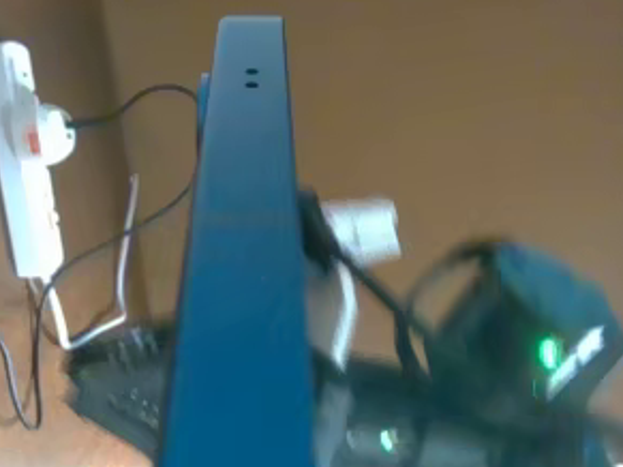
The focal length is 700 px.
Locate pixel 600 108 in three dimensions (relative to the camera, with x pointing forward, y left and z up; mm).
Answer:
(936, -374, 163)

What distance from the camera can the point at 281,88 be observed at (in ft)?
0.439

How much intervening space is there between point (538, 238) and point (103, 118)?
1.984 ft

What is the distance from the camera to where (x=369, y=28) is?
93.3cm

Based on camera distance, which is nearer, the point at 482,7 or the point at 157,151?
the point at 482,7

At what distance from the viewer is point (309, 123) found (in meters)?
0.959

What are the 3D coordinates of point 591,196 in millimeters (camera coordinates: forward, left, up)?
(955, -371, 49)

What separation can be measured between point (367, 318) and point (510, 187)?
0.876 feet

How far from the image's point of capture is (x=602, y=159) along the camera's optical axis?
3.104 ft

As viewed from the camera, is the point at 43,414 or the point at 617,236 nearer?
the point at 43,414

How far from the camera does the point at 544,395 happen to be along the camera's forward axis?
0.992 ft

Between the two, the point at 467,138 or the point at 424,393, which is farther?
the point at 467,138

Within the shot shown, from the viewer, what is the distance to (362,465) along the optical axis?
309 millimetres

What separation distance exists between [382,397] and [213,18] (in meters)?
0.744

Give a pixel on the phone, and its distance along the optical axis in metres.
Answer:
(242, 294), 0.092 metres

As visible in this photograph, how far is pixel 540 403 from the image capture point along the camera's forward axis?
0.306 meters

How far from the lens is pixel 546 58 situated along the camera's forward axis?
0.930 metres

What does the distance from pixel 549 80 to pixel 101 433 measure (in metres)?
0.715

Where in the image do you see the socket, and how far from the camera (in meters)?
(22, 155), 0.575 meters
